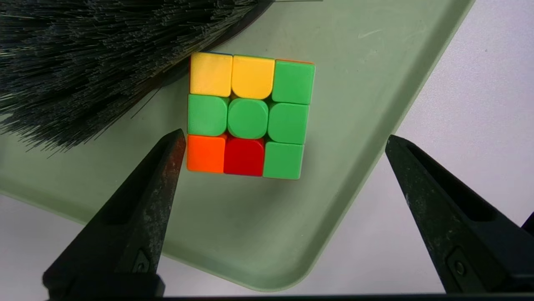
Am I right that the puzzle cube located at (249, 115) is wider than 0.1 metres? No
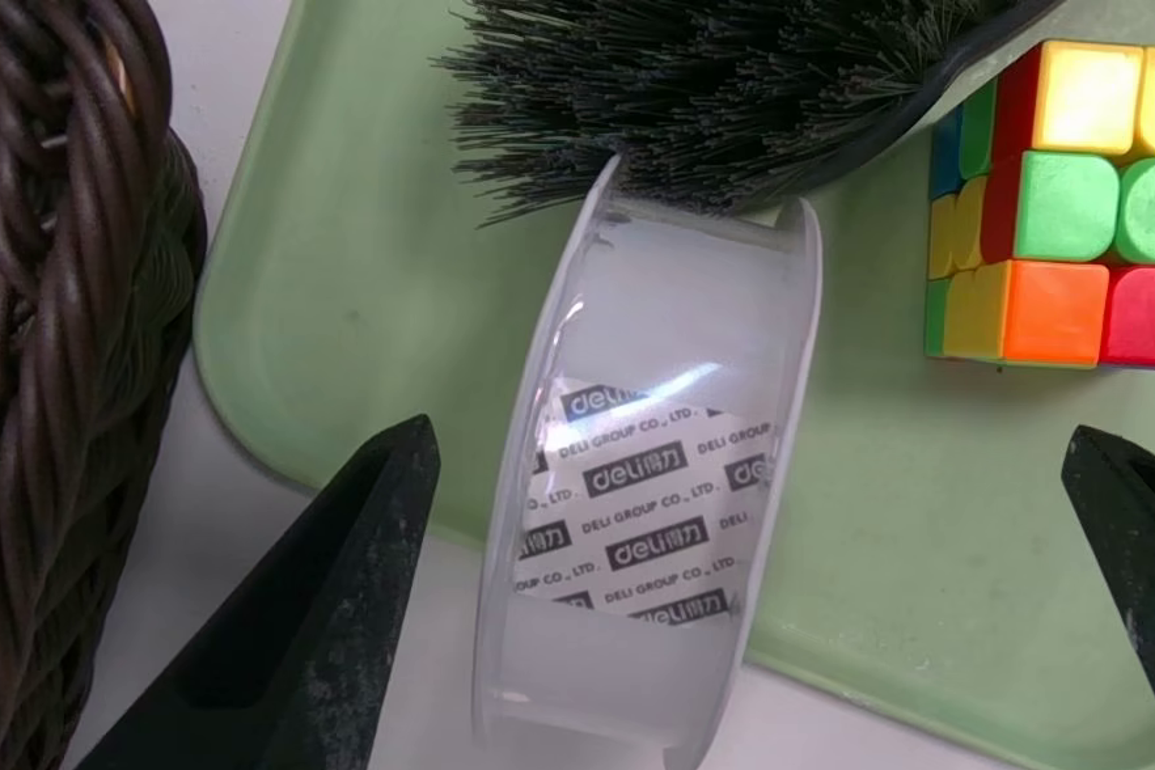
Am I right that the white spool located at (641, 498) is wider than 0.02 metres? Yes
